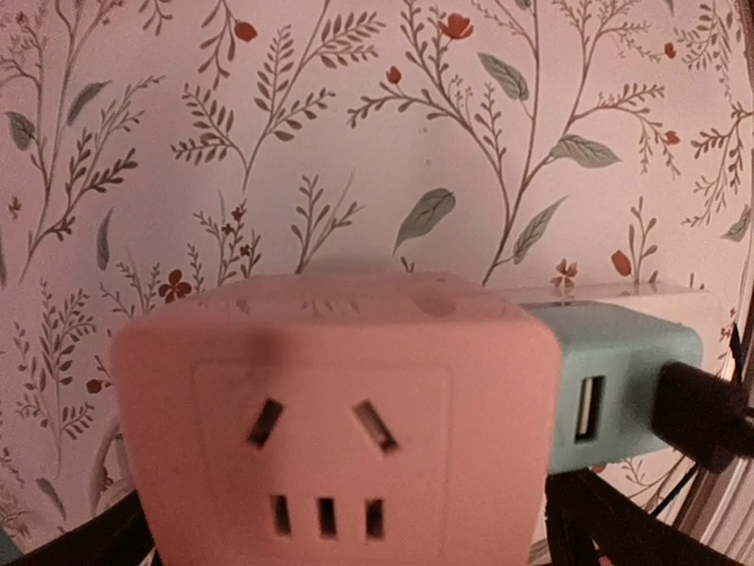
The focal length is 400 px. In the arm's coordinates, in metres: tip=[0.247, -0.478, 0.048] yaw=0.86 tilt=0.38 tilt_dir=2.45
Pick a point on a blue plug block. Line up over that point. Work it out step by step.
Blue plug block: pixel (616, 347)
Spot straight below the gripper: (375, 416)
Error right in the picture ≈ 0.040 m
Error up in the picture ≈ 0.044 m
Picture right, in the arm's axes = (cos(yaw), sin(yaw)) = (cos(0.86), sin(0.86)) = (0.652, 0.758)
Picture up, in the arm's axes = (-sin(yaw), cos(yaw)) = (-0.758, 0.652)
Move = error right · picture right + error up · picture up = 0.040 · (0.652, 0.758) + 0.044 · (-0.758, 0.652) = (-0.007, 0.059) m
Target = tip + move = (0.247, -0.478) + (-0.007, 0.059) = (0.240, -0.419) m
Length of the move = √((-0.007)² + 0.059²) = 0.059 m
Lined up to begin with (within 0.02 m)? 0.059 ≥ 0.02, so no
